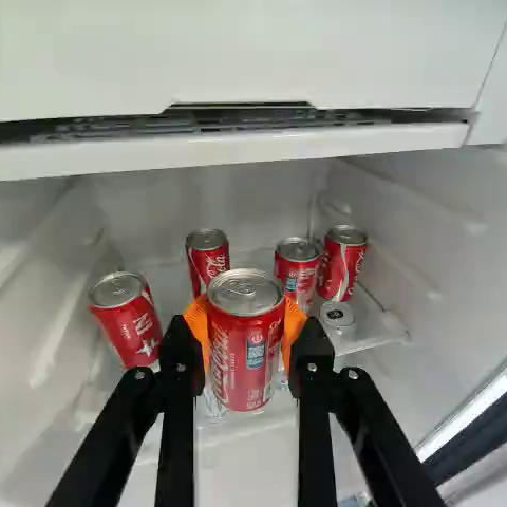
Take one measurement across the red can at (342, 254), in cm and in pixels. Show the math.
Real size ≈ 10.8 cm
Endpoints: (335, 300), (348, 226)
Size in the image = sqrt((348 - 335)^2 + (300 - 226)^2) = 75 px
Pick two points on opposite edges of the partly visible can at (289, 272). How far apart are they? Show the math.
Real size ≈ 5.0 cm
Endpoints: (274, 271), (315, 276)
Size in the image = sqrt((315 - 274)^2 + (276 - 271)^2) = 41 px
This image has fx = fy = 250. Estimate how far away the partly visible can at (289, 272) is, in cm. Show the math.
Distance = focal length * real size / size in the image = 250 * 5.0 / 41 = 30.5 cm
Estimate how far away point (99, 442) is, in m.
0.092
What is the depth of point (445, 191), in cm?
25.1
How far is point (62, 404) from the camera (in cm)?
23.2
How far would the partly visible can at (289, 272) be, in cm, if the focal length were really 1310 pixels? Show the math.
Distance = focal length * real size / size in the image = 1310 * 5.0 / 41 = 159.8 cm
